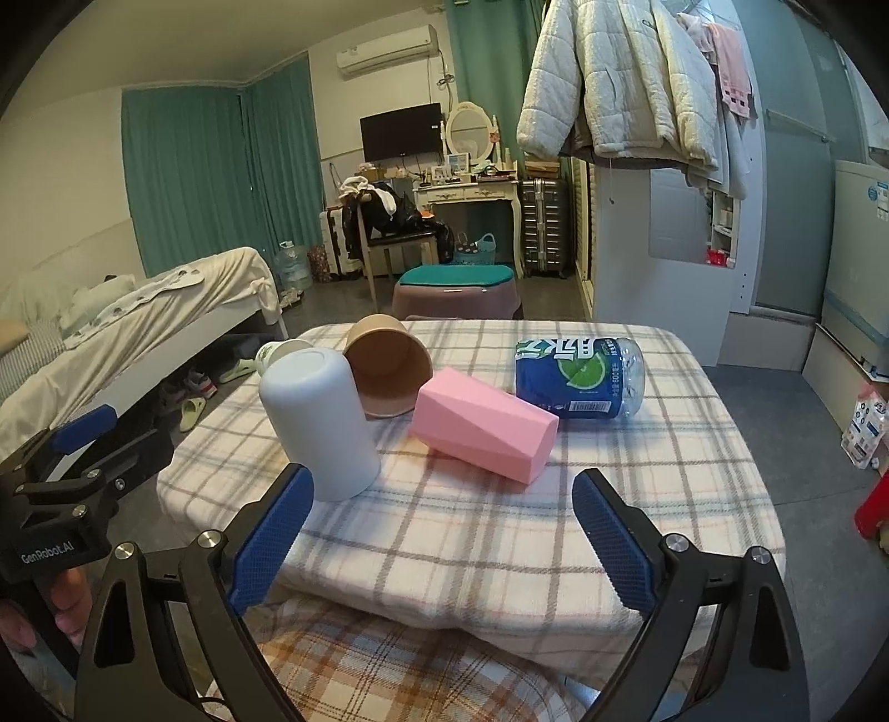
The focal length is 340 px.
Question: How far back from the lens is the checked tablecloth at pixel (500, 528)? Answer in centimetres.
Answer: About 20.7 centimeters.

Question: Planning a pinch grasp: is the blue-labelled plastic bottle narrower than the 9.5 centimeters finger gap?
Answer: yep

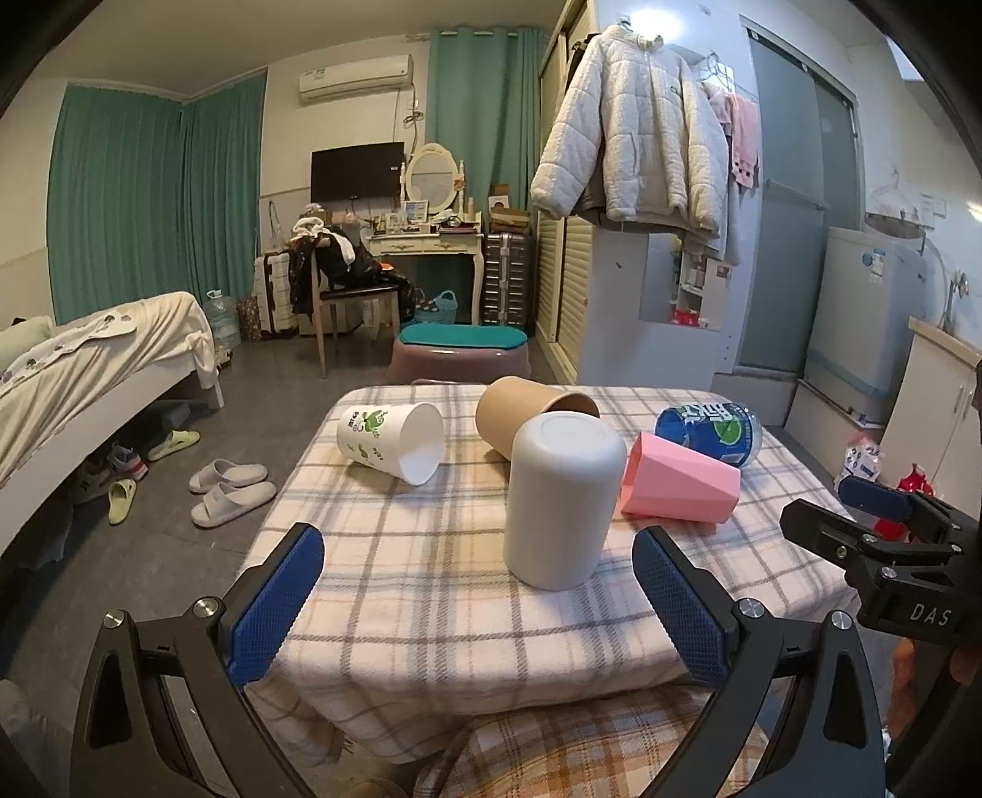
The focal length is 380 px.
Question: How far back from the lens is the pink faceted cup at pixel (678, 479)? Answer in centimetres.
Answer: About 25.9 centimeters.

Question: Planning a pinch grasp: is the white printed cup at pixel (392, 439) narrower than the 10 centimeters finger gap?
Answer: yep

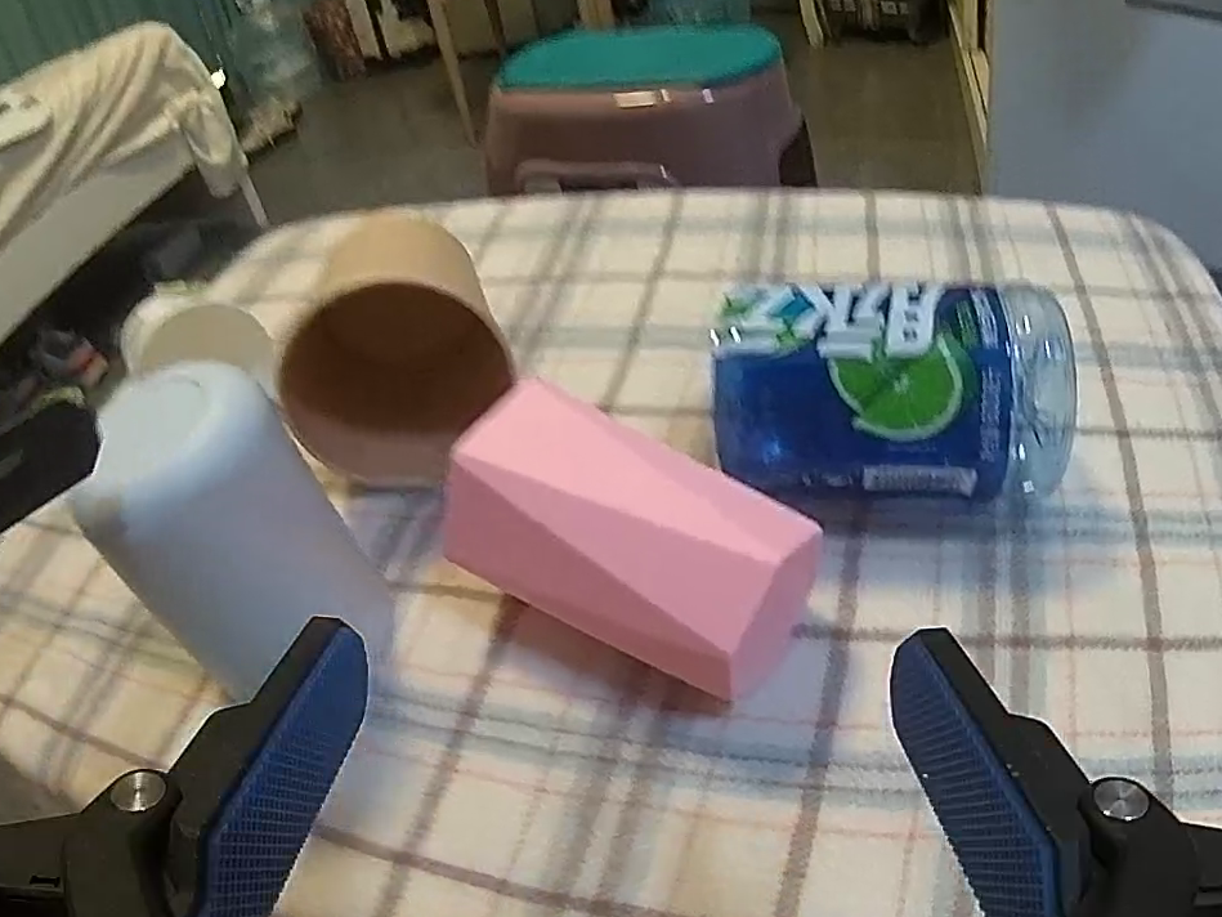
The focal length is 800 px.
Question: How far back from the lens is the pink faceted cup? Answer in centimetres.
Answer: About 19.9 centimeters.

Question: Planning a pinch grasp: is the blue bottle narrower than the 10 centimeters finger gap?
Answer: yep

